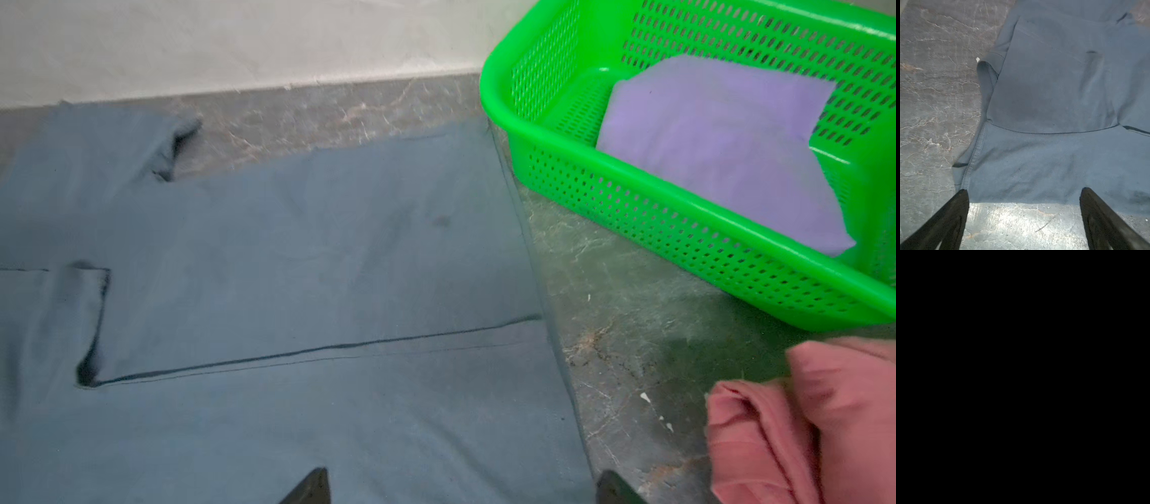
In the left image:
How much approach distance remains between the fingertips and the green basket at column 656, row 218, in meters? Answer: Approximately 0.195 m
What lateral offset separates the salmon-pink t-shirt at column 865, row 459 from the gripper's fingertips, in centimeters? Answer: 19.5 cm right
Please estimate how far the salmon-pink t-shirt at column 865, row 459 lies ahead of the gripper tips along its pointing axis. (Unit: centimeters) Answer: Approximately 4.9 cm
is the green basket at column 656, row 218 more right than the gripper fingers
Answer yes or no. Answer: Yes
